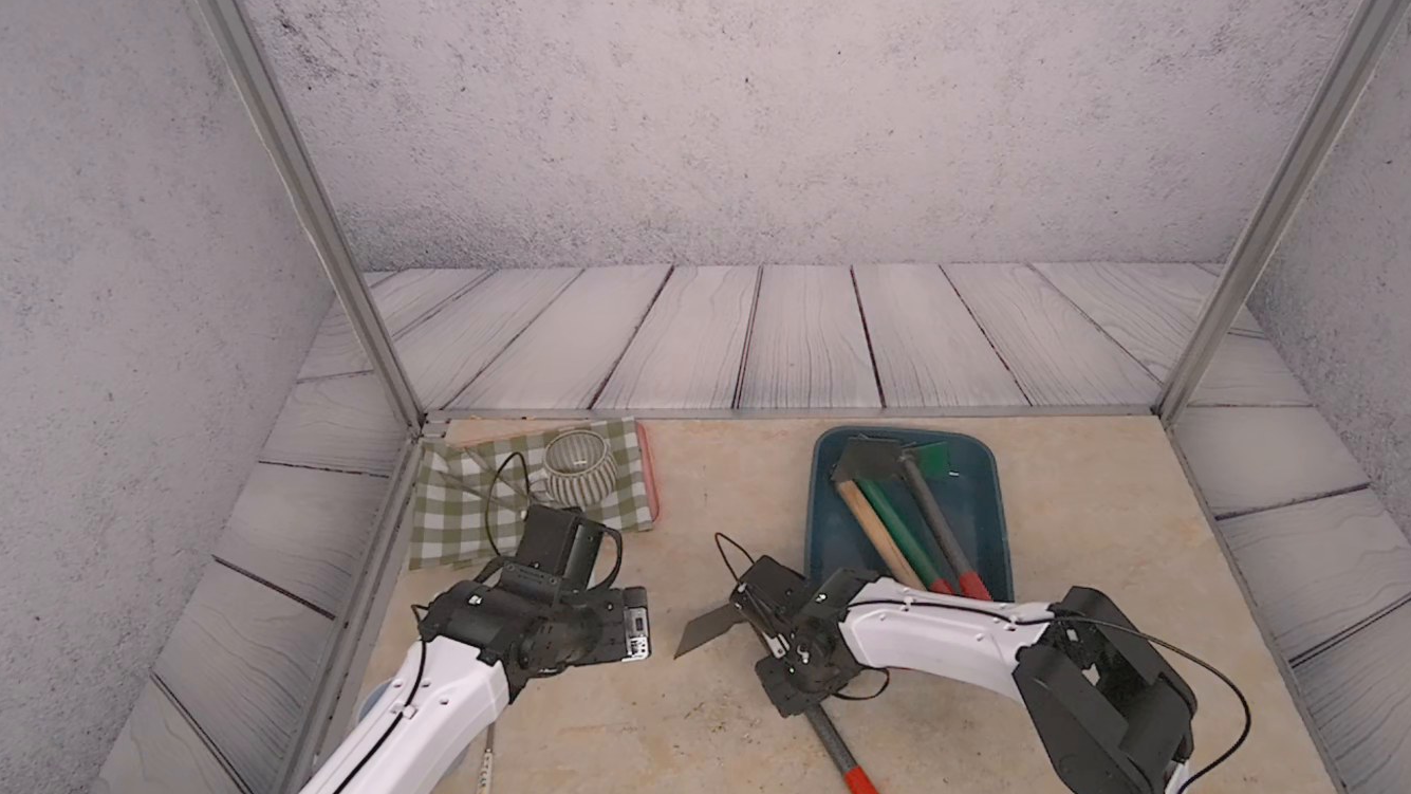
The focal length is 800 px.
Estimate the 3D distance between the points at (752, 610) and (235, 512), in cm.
56.0
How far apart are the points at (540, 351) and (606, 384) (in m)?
0.110
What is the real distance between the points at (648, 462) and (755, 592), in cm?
44.9
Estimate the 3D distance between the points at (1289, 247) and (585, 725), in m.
1.040
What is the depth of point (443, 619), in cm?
55.0
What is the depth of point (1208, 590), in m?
1.036
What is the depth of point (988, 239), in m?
1.053
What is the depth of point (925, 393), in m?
1.258
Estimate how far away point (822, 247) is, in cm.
106.1
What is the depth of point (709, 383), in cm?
123.4
